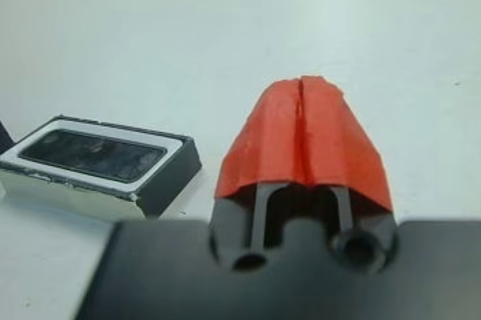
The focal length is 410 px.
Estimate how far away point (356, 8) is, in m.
0.42
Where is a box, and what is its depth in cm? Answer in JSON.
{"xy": [102, 170], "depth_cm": 20.9}
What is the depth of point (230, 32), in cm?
40.5
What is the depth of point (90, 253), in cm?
19.6
